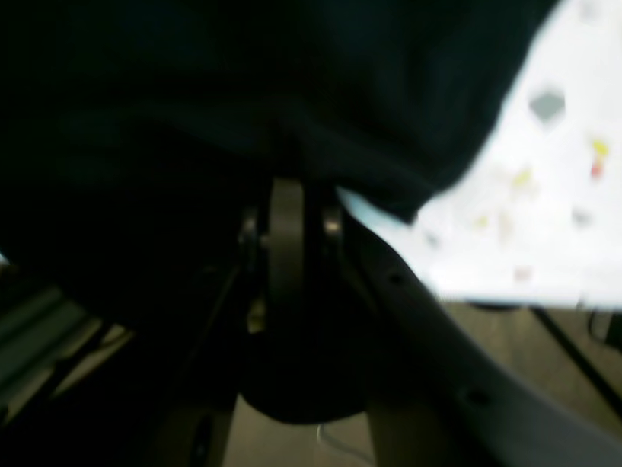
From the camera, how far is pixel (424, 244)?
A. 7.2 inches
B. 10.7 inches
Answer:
A. 7.2 inches
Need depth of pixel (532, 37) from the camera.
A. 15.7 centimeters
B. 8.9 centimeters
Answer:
A. 15.7 centimeters
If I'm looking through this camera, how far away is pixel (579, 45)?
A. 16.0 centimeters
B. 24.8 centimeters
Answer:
A. 16.0 centimeters
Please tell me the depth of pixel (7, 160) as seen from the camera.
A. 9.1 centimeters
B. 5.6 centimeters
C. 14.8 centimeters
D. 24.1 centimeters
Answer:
C. 14.8 centimeters
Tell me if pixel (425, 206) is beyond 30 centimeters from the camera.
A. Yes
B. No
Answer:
B. No
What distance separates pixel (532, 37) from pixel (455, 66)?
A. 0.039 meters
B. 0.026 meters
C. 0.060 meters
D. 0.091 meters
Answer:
A. 0.039 meters
